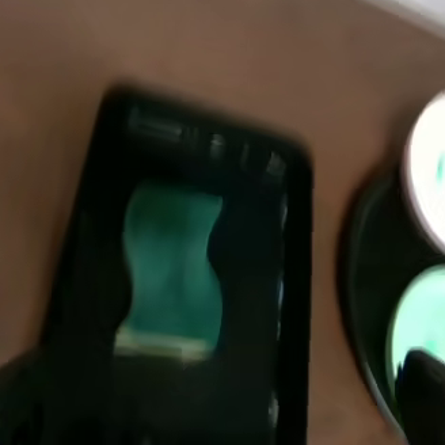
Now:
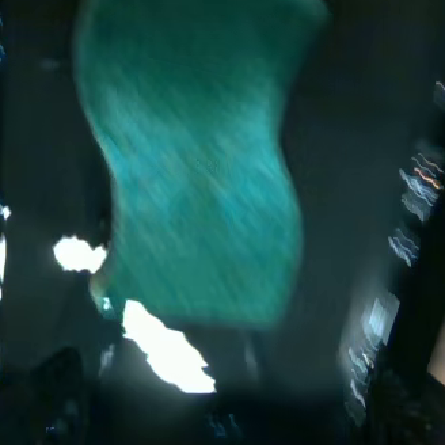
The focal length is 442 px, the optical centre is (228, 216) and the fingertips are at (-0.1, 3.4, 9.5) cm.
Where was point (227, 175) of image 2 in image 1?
[188, 267]
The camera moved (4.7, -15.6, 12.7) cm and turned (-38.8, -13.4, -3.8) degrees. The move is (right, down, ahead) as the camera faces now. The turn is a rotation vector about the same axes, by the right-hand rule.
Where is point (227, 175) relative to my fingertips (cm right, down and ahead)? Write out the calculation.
In image 1: (188, 267)
Lens distortion: small
With the camera's turn undone = (188, 267) rotated by (38.8, 13.4, 3.8) degrees = (306, -64)
Disparity in y = -64 − 175 = -239 px
Pixels from centre = -64 − 216 = -280 px
Depth = (focal length × move down − pixels from centre × move ahead) / disparity = (442 × (-15.6) − (-280) × 12.7) / (-239) = (-6895.2 − (-3556)) / (-239) = -3339.2 / (-239) = 14.0 cm
Right of the camera = (x − centre x) × depth / focal length = (227 − 228) × 14.0 / 442 = 0.0 cm
Down from the camera = (y − centre y) × depth / focal length = (175 − 216) × 14.0 / 442 = -1.3 cm
Offset = (right, down, depth) − fingertips = (0.0, -1.3, 14.0) − (-0.1, 3.4, 9.5) = (0.1, -4.7, 4.5) cm
Would the fingertips close on that exact spot? no
